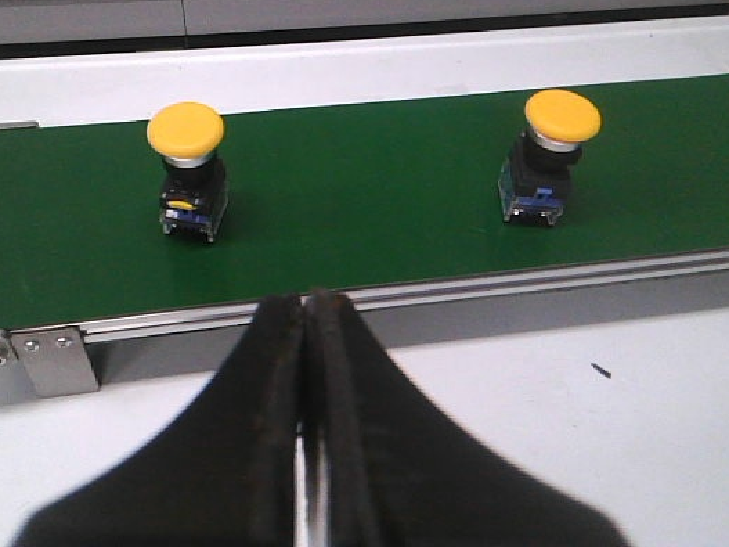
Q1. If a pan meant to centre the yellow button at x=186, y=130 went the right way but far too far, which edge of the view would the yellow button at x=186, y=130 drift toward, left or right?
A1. Right

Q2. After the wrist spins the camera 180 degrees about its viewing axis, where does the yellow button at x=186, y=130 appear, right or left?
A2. Right

